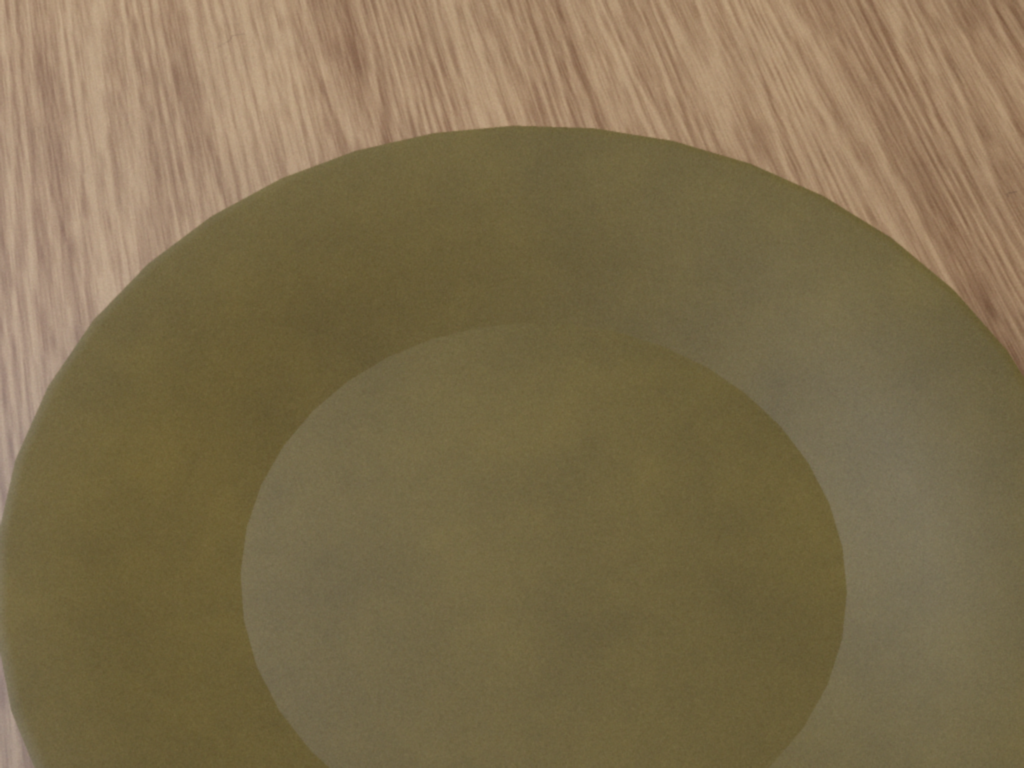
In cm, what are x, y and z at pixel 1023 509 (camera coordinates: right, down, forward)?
(12.7, 3.1, 44.0)

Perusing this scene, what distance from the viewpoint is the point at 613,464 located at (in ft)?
1.525

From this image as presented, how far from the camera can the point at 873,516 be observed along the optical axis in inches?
17.85

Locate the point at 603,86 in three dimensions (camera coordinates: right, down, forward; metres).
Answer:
(0.029, -0.093, 0.553)

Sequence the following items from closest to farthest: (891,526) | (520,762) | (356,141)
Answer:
(520,762) → (891,526) → (356,141)

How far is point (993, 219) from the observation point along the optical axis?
52.4 cm

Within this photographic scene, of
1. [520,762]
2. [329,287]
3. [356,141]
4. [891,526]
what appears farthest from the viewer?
[356,141]

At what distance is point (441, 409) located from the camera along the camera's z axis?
474 millimetres

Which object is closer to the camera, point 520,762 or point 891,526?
point 520,762

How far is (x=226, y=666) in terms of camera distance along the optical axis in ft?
1.396

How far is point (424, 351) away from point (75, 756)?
14.8 centimetres

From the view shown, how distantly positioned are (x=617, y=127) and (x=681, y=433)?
117mm

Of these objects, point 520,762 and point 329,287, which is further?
point 329,287

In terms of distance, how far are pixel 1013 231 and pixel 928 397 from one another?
0.083 m

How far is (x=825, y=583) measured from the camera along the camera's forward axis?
445mm

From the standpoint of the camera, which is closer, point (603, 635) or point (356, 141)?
point (603, 635)

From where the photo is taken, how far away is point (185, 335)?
0.470 m

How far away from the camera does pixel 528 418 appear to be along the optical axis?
473mm

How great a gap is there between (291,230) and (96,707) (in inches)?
5.80

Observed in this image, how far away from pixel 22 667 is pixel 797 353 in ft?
0.710

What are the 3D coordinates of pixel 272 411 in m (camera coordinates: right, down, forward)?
(-0.063, 0.007, 0.470)

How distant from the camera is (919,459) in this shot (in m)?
0.458

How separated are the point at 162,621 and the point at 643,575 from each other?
0.119 metres
